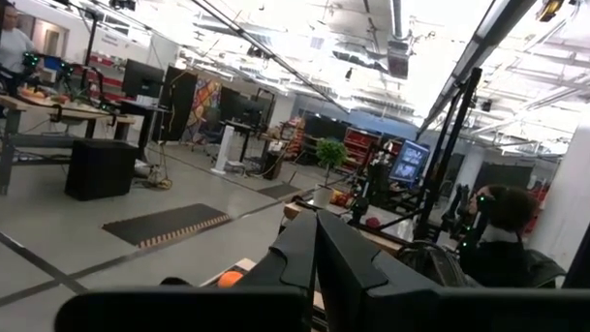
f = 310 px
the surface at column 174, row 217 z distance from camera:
335 centimeters
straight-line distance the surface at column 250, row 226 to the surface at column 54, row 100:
242 centimeters
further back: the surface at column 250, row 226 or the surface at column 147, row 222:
The surface at column 250, row 226
